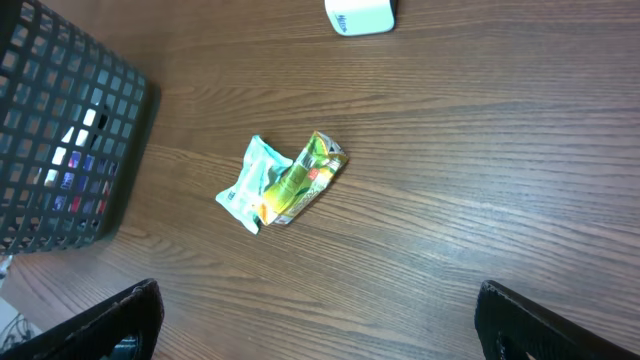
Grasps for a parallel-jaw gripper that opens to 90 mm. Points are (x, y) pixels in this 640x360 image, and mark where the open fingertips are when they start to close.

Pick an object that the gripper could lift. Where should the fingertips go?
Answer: [[273, 175], [329, 186]]

